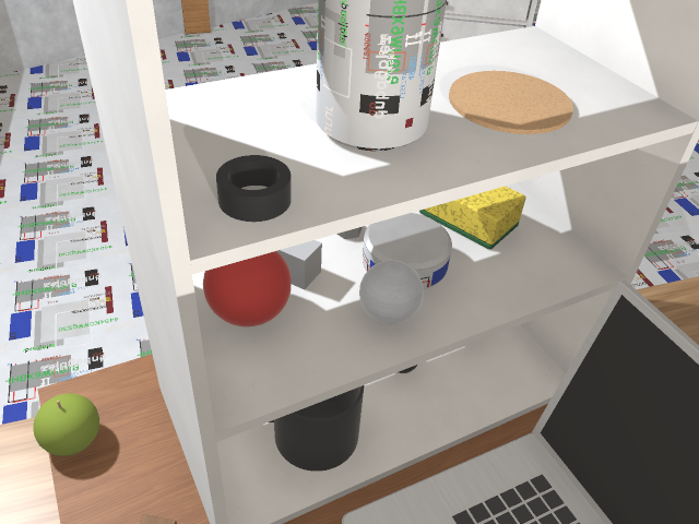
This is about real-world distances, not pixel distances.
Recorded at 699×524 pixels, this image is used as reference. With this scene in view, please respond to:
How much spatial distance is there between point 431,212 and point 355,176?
0.864 ft

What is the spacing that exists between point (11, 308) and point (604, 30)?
1553 millimetres

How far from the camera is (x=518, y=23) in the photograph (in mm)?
2142

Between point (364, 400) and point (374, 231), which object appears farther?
point (364, 400)

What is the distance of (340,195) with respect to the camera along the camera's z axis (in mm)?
435

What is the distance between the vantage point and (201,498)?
64.4 centimetres

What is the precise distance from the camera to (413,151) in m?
0.481

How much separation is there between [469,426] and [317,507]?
0.189m

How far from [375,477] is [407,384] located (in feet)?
0.411

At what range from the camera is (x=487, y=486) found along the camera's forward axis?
66.7 centimetres

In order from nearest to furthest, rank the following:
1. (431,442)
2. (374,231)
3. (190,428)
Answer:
(190,428)
(374,231)
(431,442)

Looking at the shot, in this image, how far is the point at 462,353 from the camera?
80.0 cm

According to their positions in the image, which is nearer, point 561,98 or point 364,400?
point 561,98

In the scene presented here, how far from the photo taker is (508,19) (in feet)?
6.970

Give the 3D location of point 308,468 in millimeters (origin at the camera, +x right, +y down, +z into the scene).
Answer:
(-42, 211, 669)

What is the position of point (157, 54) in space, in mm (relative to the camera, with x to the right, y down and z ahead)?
(-86, -94, 295)

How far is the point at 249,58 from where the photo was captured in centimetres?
280.3

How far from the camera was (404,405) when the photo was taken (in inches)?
29.04

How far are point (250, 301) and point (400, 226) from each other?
0.181m

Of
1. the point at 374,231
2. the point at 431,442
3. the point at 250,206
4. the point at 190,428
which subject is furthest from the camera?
the point at 431,442

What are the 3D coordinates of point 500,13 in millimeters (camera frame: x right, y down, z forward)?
(488, -802, 2116)

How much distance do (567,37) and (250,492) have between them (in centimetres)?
54.6
